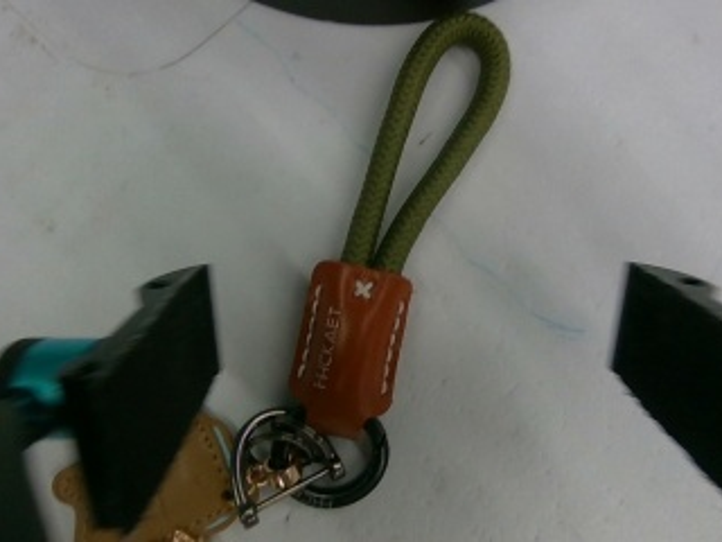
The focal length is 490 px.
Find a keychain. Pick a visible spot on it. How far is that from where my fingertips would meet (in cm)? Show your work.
Where the fingertips would meet: pixel (401, 299), depth ≈ 11.2 cm
Keychain: pixel (357, 296), depth ≈ 10.7 cm
Forward = object depth - fingertip depth = 10.7 - 11.2 = -0.5 cm
Right of the fingertips ≈ -1.0 cm
Down from the fingertips ≈ -0.1 cm
Distance = √(forward² + right² + down²) = √((-0.5)² + (-1.0)² + (-0.1)²) = 1.1 cm
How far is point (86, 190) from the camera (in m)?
0.119
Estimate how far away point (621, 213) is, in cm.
12.4
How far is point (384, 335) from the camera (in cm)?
10.7
